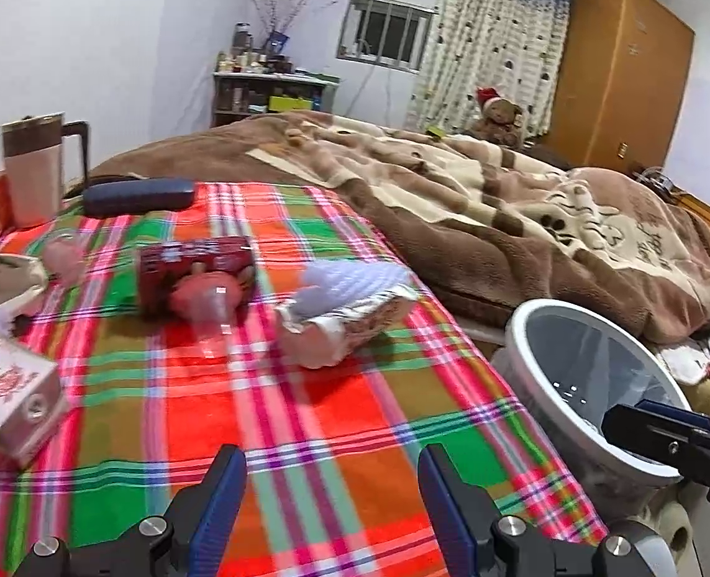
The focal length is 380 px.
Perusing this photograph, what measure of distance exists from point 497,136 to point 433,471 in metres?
2.671

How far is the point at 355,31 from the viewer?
2.261m

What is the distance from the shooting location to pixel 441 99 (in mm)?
2334

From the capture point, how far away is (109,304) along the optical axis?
9.64 inches

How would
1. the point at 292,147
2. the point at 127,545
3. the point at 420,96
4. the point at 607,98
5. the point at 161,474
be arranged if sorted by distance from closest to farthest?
the point at 127,545, the point at 161,474, the point at 292,147, the point at 607,98, the point at 420,96

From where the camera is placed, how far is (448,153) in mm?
1165

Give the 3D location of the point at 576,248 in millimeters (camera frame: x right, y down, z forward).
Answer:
(534, -117, 814)

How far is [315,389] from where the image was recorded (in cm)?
22.1

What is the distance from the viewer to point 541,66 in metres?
2.093

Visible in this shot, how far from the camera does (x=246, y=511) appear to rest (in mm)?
145

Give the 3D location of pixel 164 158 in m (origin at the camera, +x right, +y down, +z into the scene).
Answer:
(-0.324, -0.241, 0.585)

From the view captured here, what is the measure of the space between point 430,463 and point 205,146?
0.759 m

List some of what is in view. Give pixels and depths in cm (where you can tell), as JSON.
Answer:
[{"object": "brown blanket", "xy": [525, 209], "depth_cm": 91.4}, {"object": "clear plastic cup", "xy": [209, 315]}, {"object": "thermos mug", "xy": [35, 166], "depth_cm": 31.1}, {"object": "white bin", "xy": [581, 395], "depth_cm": 40.3}, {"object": "red snack pack", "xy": [193, 274], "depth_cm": 23.5}, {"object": "crushed milk carton", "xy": [10, 395], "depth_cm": 12.1}]

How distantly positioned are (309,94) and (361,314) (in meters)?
2.353

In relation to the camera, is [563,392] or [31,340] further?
[563,392]

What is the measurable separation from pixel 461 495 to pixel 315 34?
287.8 cm

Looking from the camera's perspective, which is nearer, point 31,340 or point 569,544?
point 569,544

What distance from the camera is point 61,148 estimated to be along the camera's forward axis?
342 millimetres
